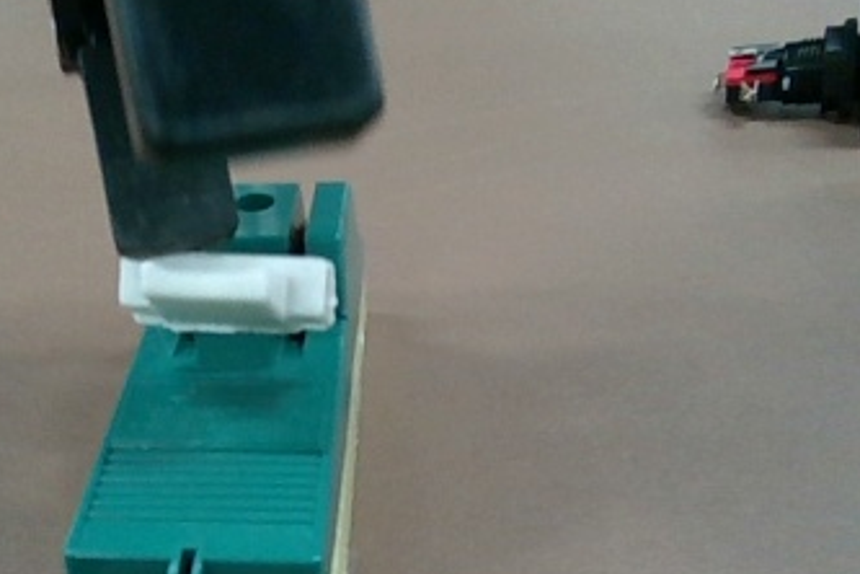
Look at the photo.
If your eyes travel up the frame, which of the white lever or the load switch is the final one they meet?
the white lever
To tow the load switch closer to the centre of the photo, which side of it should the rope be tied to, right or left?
right
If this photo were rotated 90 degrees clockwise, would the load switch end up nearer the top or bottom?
top
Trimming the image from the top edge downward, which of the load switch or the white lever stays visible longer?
the load switch
